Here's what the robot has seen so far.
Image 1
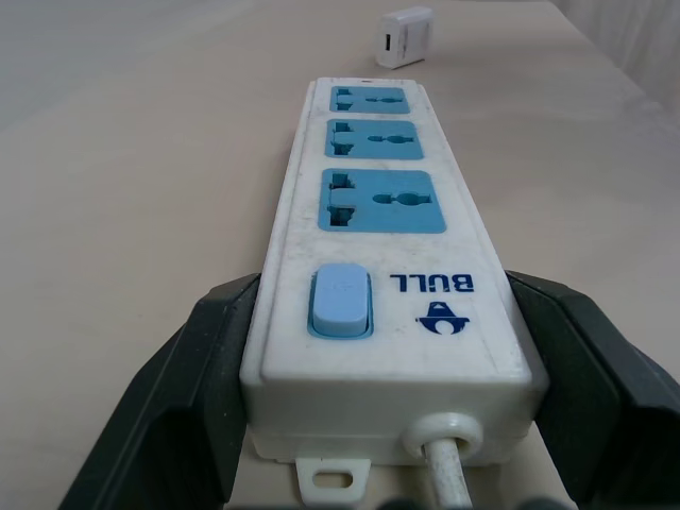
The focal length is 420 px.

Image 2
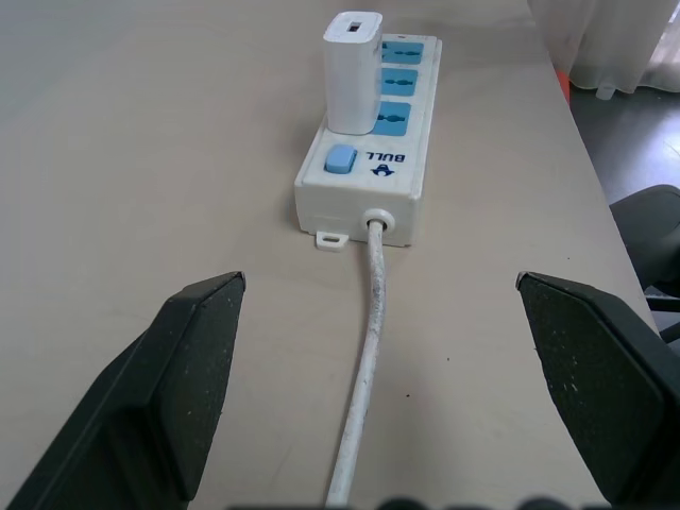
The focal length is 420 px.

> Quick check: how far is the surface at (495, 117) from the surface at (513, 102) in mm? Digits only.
25
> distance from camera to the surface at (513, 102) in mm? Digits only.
294
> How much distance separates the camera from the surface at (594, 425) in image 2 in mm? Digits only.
73
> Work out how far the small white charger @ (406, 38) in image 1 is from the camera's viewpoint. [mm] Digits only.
300
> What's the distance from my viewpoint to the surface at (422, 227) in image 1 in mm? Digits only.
107
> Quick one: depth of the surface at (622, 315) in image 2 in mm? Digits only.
71
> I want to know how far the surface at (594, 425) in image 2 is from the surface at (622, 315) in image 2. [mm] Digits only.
20
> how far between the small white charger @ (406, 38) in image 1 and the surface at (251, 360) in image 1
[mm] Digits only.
292
